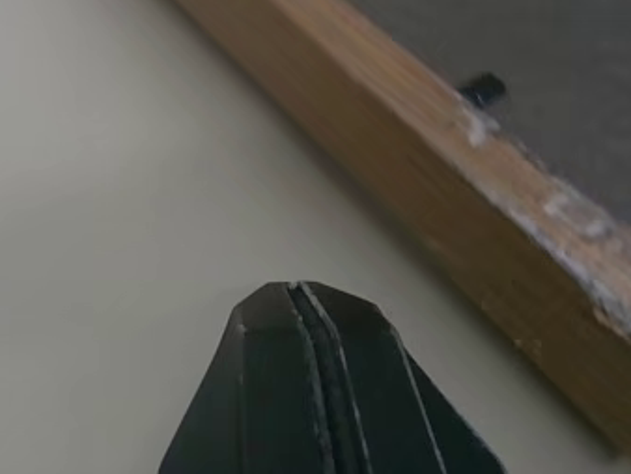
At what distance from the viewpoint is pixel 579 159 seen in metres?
0.11

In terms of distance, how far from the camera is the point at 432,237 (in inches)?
4.08

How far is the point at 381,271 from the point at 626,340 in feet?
0.13

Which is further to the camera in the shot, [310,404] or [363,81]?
[363,81]

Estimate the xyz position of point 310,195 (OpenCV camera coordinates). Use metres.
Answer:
(-0.001, -0.007, 0.126)

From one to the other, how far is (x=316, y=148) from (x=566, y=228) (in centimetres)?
5.2

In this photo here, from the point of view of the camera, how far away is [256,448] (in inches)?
2.41

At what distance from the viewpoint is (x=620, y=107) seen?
11.2 centimetres

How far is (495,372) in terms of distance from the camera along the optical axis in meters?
0.11

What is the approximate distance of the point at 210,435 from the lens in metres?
0.07

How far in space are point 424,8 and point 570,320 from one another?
0.190ft

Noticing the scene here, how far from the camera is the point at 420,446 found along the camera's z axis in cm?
6.5

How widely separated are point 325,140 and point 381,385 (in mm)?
53

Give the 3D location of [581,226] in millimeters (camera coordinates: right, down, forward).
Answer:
(31, -1, 91)

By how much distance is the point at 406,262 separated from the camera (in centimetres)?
11.9

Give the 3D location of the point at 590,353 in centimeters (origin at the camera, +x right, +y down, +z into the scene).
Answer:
(3.2, 1.4, 9.2)

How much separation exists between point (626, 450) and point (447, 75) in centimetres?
5.7

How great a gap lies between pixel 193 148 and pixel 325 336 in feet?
0.22

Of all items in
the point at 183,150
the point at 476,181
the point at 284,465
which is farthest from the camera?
the point at 183,150

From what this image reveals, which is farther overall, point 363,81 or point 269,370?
point 363,81

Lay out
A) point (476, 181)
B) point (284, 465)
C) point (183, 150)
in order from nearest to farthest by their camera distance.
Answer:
point (284, 465) < point (476, 181) < point (183, 150)

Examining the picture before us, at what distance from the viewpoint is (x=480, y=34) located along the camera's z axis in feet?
0.39
